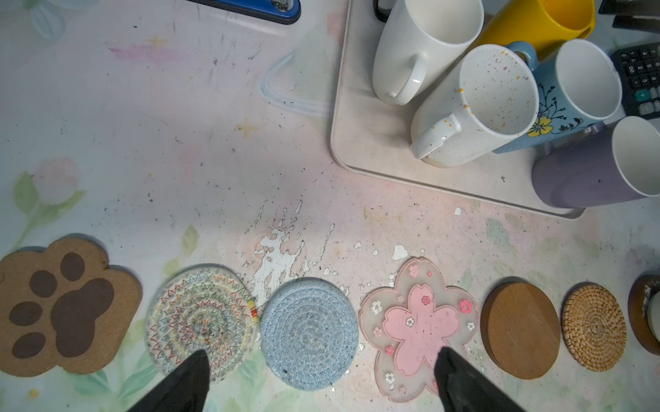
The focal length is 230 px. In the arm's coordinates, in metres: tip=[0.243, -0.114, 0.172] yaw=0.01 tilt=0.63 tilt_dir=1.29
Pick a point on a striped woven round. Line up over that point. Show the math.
Striped woven round: pixel (199, 321)
Going straight down, the gripper lands at: (289, 295)
Offset right in the picture ≈ -0.088 m
Offset up in the picture ≈ -0.020 m
Picture right, in the arm's axes = (cos(yaw), sin(yaw)) = (cos(0.01), sin(0.01)) = (1.000, 0.010)
Picture up, in the arm's axes = (-sin(yaw), cos(yaw)) = (-0.010, 1.000)
Move = offset right × picture right + offset up × picture up = -0.088 × (1.000, 0.010) + (-0.020) × (-0.010, 1.000) = (-0.088, -0.021) m
New position = tip + move = (0.243, -0.114) + (-0.088, -0.021) = (0.155, -0.135) m
Distance to move = √((-0.088)² + (-0.021)²) = 0.090 m
Lined up to begin with (within 0.02 m)? 0.090 ≥ 0.02, so no
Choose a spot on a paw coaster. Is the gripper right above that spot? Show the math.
Paw coaster: pixel (64, 306)
Going straight down, the gripper lands at: (289, 295)
Offset right in the picture ≈ -0.203 m
Offset up in the picture ≈ -0.002 m
Picture right, in the arm's axes = (cos(yaw), sin(yaw)) = (cos(0.01), sin(0.01)) = (1.000, 0.010)
Picture up, in the arm's axes = (-sin(yaw), cos(yaw)) = (-0.010, 1.000)
Move = offset right × picture right + offset up × picture up = -0.203 × (1.000, 0.010) + (-0.002) × (-0.010, 1.000) = (-0.203, -0.004) m
New position = tip + move = (0.243, -0.114) + (-0.203, -0.004) = (0.040, -0.118) m
Distance to move = √((-0.203)² + (-0.004)²) = 0.203 m
Lined up (within 0.02 m)? 0.203 ≥ 0.02, so no
